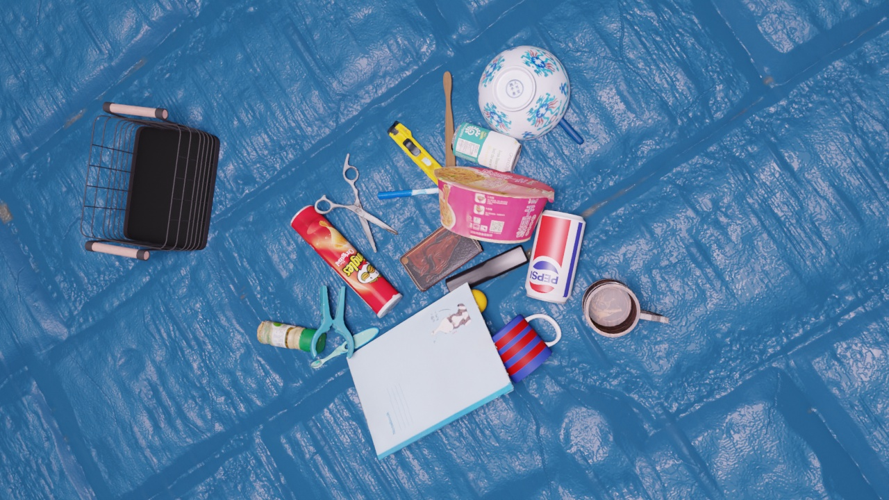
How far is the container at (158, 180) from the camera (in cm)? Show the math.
Opposite edges: (159, 108), (138, 259)
Real size parallel to the image plane ≈ 25.6 cm
Size in the image = √((159 − 138)² + (259 − 108)²) = 152 px
Focal length ≈ 640 px
Distance = focal length × real size ÷ size in the image = 640 × 25.6 ÷ 152 = 107.8 cm
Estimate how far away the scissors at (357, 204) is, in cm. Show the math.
Opposite edges: (313, 205), (377, 249)
Real size parallel to the image plane ≈ 12.7 cm
Size in the image = √((377 − 313)² + (249 − 205)²) = 78 px
Distance = focal length × real size ÷ size in the image = 640 × 12.7 ÷ 78 = 104.2 cm
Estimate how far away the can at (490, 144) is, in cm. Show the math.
Opposite edges: (453, 136), (518, 158)
Real size parallel to the image plane ≈ 10.7 cm
Size in the image = √((518 − 453)² + (158 − 136)²) = 69 px
Distance = focal length × real size ÷ size in the image = 640 × 10.7 ÷ 69 = 99.2 cm
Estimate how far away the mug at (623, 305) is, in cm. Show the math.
Opposite edges: (605, 278), (663, 323)
Real size parallel to the image plane ≈ 10.6 cm
Size in the image = √((663 − 605)² + (323 − 278)²) = 73 px
Distance = focal length × real size ÷ size in the image = 640 × 10.6 ÷ 73 = 92.9 cm
